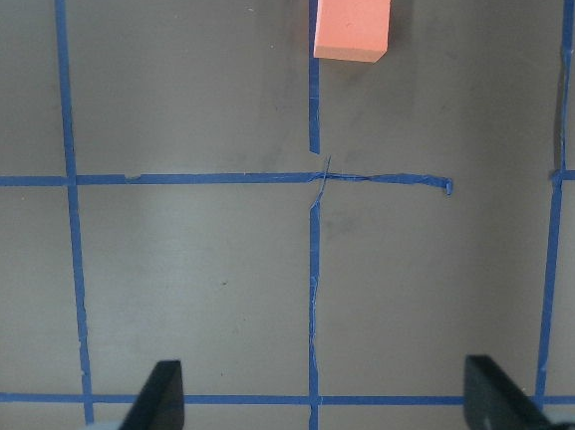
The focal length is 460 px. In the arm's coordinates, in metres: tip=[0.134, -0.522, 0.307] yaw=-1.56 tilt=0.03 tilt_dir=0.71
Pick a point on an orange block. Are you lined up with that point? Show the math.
Orange block: pixel (354, 4)
Spot straight below the gripper: (307, 235)
Offset right in the image ~ 0.042 m
Offset up in the image ~ 0.202 m
Image right, in the arm's axes = (cos(yaw), sin(yaw)) = (cos(-1.56), sin(-1.56)) = (0.011, -1.000)
Image up, in the arm's axes = (-sin(yaw), cos(yaw)) = (1.000, 0.011)
Move = offset right * image right + offset up * image up = 0.042 * (0.011, -1.000) + 0.202 * (1.000, 0.011) = (0.202, -0.040) m
New position = tip + move = (0.134, -0.522) + (0.202, -0.040) = (0.336, -0.562) m
Length of the move = sqrt(0.202**2 + (-0.040)**2) = 0.206 m
Lined up (within 0.02 m)? 0.206 >= 0.02, so no
